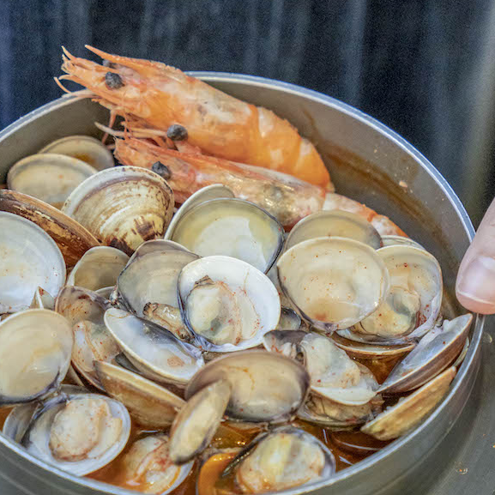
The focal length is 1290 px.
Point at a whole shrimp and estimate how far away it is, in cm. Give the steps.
Position in the image: (198, 114)
Opposite edges: (63, 56), (327, 170)
Size in pixels = sqrt((327 - 63)**2 + (170 - 56)**2) = 288 px
True size ~ 11.3 cm
Distance from the camera = focal length * true size / size in pixels = 1290 * 11.3 / 288 = 50.6 cm
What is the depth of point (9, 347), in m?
0.401
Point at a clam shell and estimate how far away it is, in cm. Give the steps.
Position in the image: (256, 384)
Opposite edges: (194, 377), (305, 390)
Size in pixels = sqrt((305 - 194)**2 + (390 - 377)**2) = 112 px
True size ~ 3.4 cm
Distance from the camera = focal length * true size / size in pixels = 1290 * 3.4 / 112 = 39.2 cm
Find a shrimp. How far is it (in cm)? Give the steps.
Position in the image: (241, 183)
Opposite edges: (115, 148), (404, 232)
Size in pixels = sqrt((404 - 115)**2 + (232 - 148)**2) = 301 px
True size ~ 11.7 cm
Distance from the camera = focal length * true size / size in pixels = 1290 * 11.7 / 301 = 50.1 cm
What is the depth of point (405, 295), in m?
0.451
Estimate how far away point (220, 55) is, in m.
0.668
